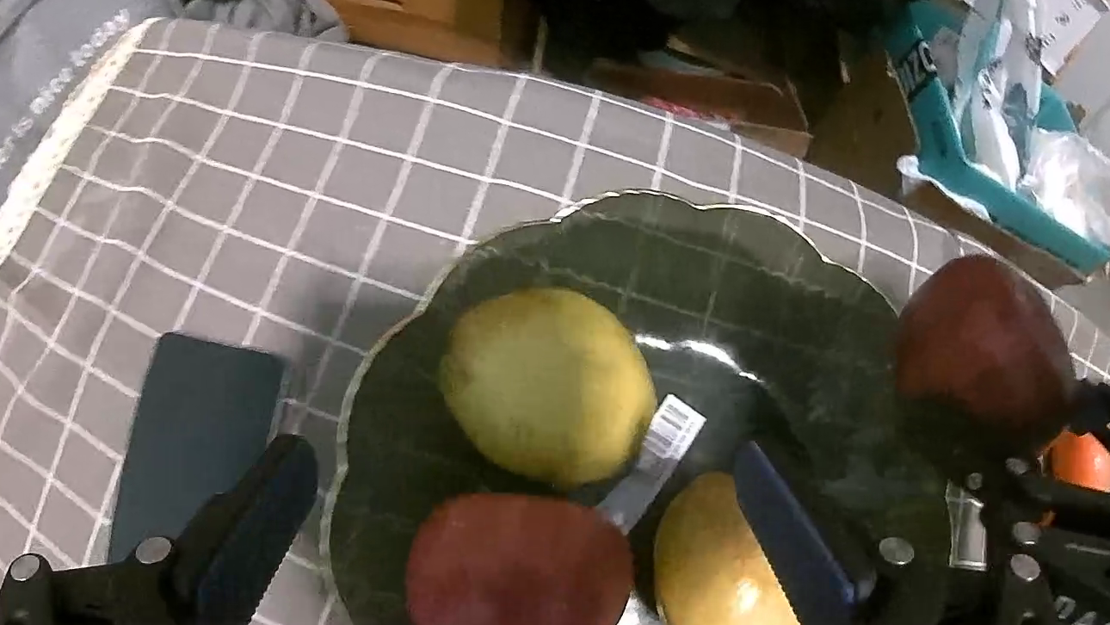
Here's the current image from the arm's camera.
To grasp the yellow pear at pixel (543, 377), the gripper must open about 2.6 inches.
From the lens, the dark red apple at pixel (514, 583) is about 5.3 inches away.
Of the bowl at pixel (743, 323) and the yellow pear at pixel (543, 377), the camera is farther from the bowl.
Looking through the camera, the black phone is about 7.8 inches away.
